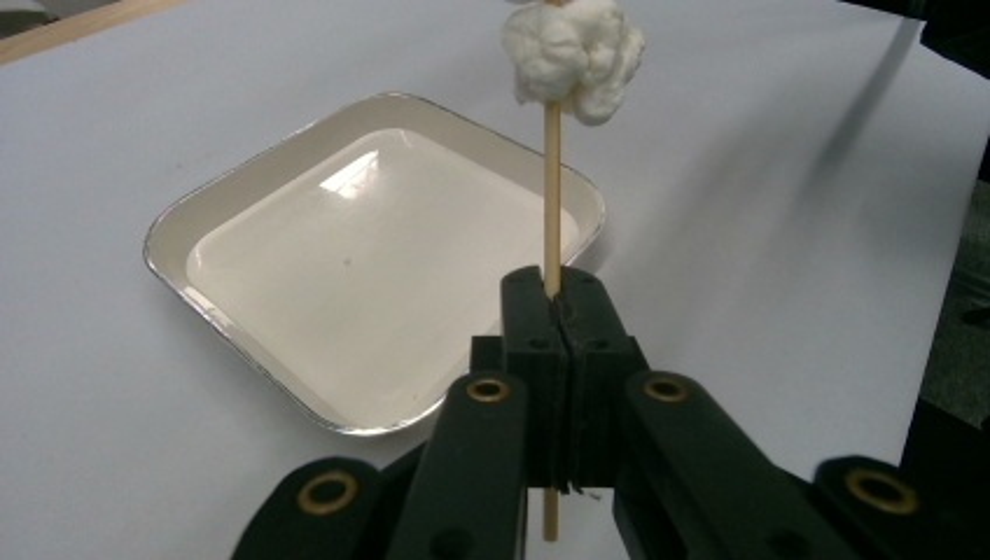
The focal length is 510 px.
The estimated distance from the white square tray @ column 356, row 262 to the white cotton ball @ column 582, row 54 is 0.134 m.
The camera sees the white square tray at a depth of 0.217 m.
